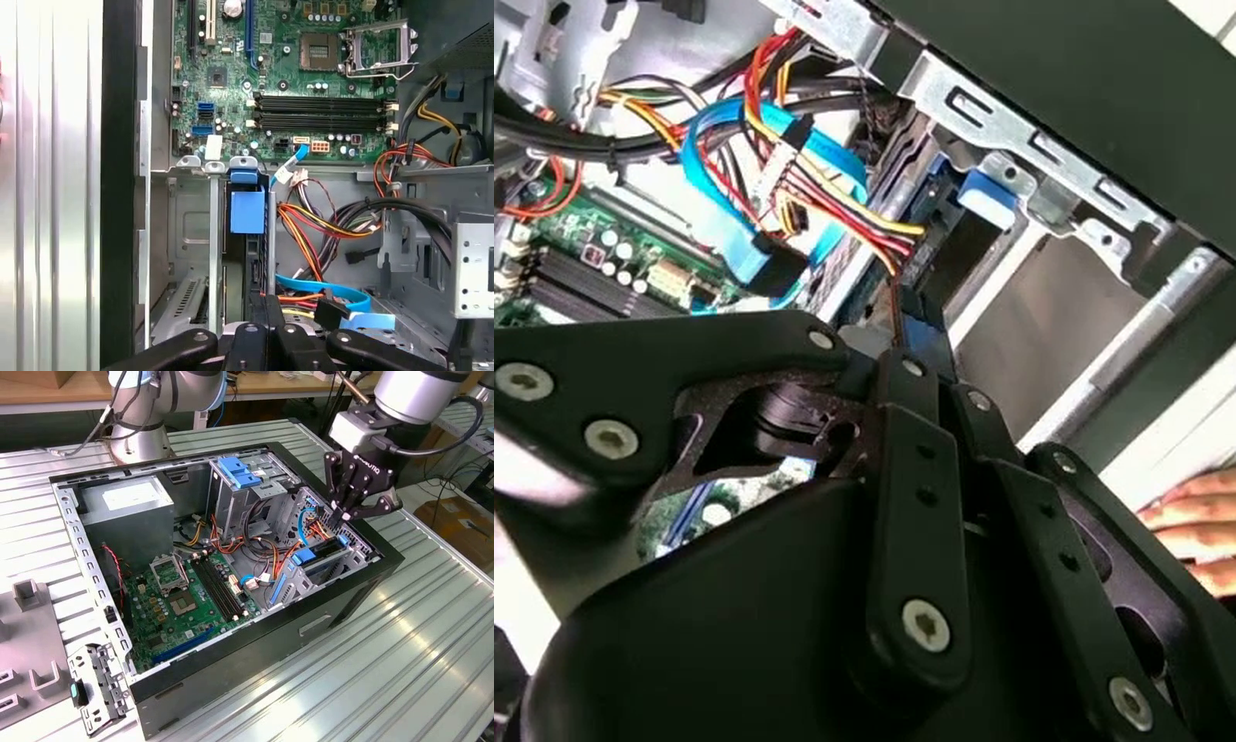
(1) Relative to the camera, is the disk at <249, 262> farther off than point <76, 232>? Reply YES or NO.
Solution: NO.
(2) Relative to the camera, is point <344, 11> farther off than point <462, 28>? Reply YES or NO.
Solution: YES.
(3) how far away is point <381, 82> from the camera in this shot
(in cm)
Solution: 32.4
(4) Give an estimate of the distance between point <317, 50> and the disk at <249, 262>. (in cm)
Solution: 25.1
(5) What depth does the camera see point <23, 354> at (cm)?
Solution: 34.7
